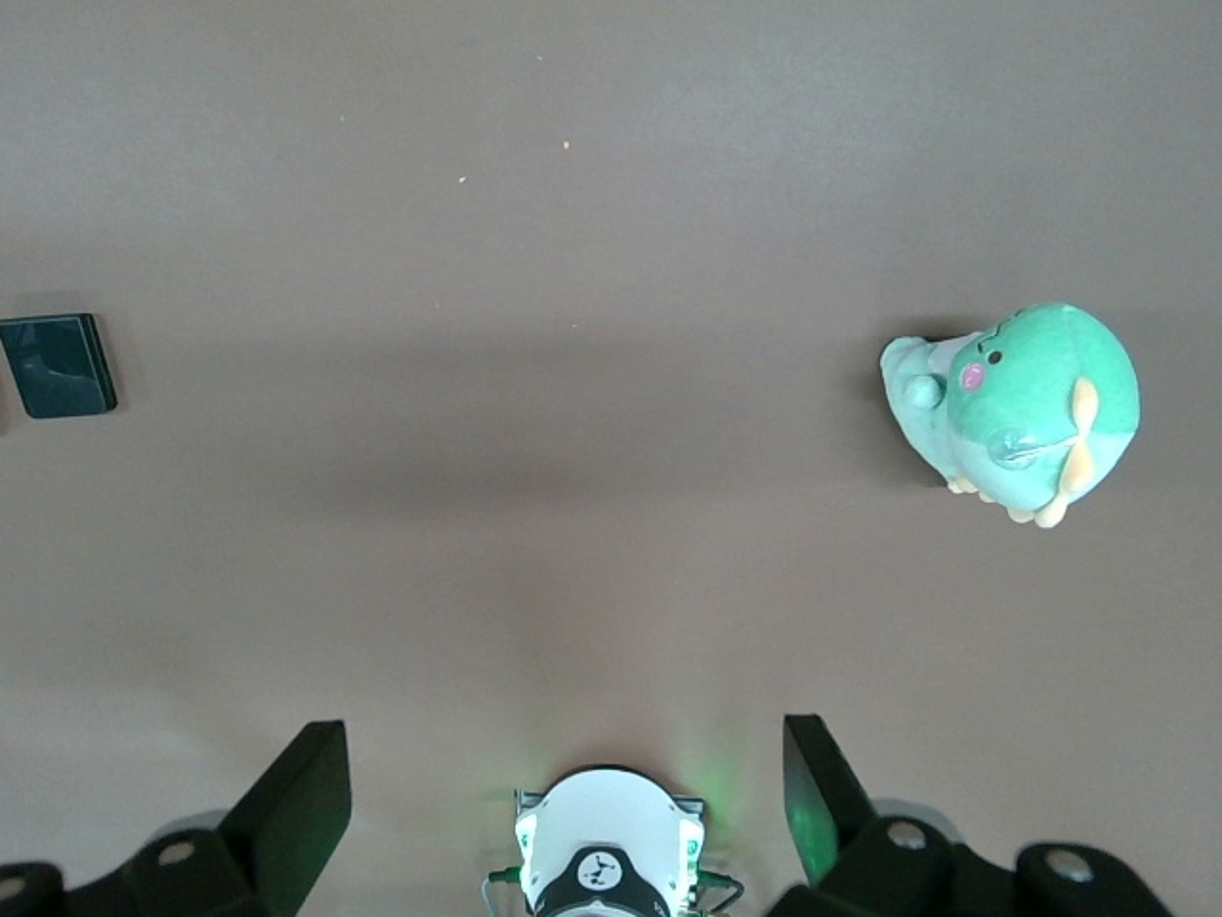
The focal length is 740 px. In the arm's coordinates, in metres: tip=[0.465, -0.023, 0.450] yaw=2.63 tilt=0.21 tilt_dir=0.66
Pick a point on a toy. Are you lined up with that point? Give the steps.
Toy: at (1020, 409)
Spot straight below the gripper: (642, 365)
Gap right in the picture ≈ 0.221 m
Gap up in the picture ≈ 0.007 m, after correcting for the viewing angle (in raw pixels, the point is below the landing spot)
Picture right, in the arm's axes = (cos(yaw), sin(yaw)) = (cos(2.63), sin(2.63)) = (-0.872, 0.490)
Picture up, in the arm's axes = (-sin(yaw), cos(yaw)) = (-0.490, -0.872)
Move = gap right × picture right + gap up × picture up = 0.221 × (-0.872, 0.490) + 0.007 × (-0.490, -0.872) = (-0.196, 0.102) m
Goal = tip + move = (0.465, -0.023) + (-0.196, 0.102) = (0.269, 0.079) m
Distance to move = √((-0.196)² + 0.102²) = 0.221 m
Lined up (within 0.02 m)? 0.221 ≥ 0.02, so no
